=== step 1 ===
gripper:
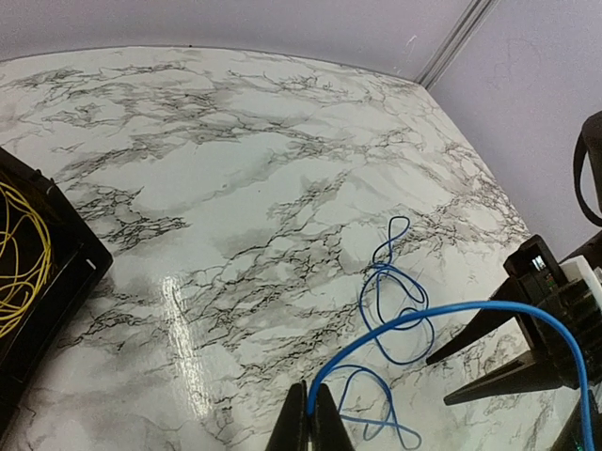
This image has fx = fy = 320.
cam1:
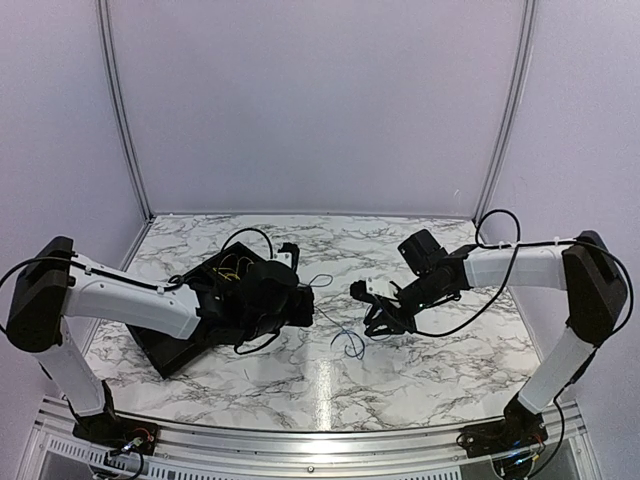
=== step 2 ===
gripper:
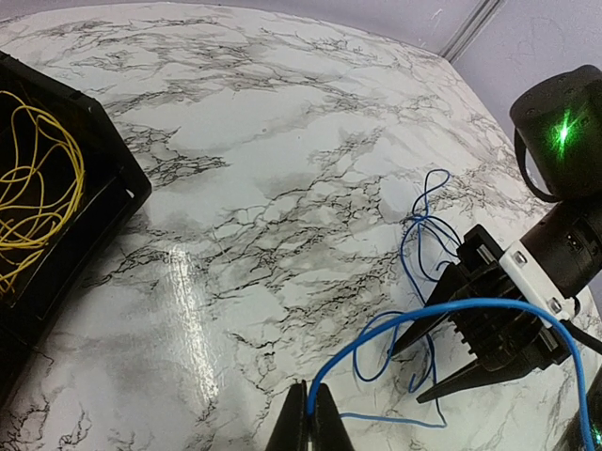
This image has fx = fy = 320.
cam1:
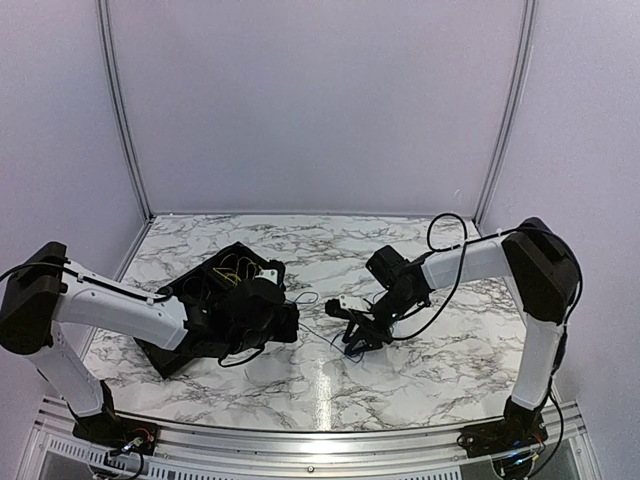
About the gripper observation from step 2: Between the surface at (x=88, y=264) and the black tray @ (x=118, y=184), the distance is 4.8 cm.
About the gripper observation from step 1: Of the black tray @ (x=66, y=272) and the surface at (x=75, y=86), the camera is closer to the black tray @ (x=66, y=272).
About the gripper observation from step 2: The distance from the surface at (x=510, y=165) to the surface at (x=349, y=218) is 38.2 cm.
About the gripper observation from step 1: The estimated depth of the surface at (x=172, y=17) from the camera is 37.3 cm.
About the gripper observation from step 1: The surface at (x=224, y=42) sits 45.0 cm from the camera.
